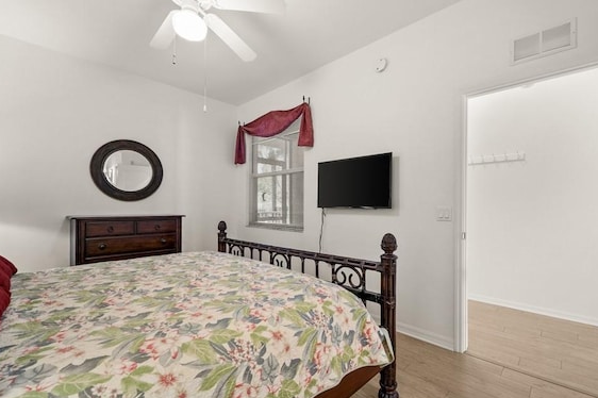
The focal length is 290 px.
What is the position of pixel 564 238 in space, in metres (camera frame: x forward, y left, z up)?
(2.80, -2.72, -0.41)

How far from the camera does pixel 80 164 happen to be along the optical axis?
3.22 meters

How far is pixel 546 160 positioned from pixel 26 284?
434 centimetres

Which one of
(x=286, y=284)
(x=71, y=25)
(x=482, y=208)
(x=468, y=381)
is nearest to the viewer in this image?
(x=286, y=284)

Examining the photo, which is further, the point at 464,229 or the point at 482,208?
the point at 482,208

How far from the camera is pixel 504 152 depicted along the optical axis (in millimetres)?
3223

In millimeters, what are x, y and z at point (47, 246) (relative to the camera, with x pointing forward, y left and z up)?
(2997, 2475, -474)

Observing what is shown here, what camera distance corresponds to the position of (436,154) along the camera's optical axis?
91.4 inches

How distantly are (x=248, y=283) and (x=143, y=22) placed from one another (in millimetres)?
2454

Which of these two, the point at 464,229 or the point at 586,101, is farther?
the point at 586,101

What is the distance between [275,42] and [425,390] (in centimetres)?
304

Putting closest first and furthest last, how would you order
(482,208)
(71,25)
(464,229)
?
(464,229), (71,25), (482,208)

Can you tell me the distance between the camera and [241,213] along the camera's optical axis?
14.5ft

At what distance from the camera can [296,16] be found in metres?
2.44

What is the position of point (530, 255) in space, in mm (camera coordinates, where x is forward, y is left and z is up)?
(3000, -2529, -622)

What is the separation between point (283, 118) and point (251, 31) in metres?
1.12

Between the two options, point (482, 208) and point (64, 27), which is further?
point (482, 208)

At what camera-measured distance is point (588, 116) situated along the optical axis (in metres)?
2.71

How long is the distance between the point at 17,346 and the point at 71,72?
10.7 feet

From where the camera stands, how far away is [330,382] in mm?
1188

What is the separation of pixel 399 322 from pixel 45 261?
11.4 feet

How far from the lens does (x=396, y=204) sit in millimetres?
2568

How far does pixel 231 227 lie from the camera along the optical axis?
445 cm
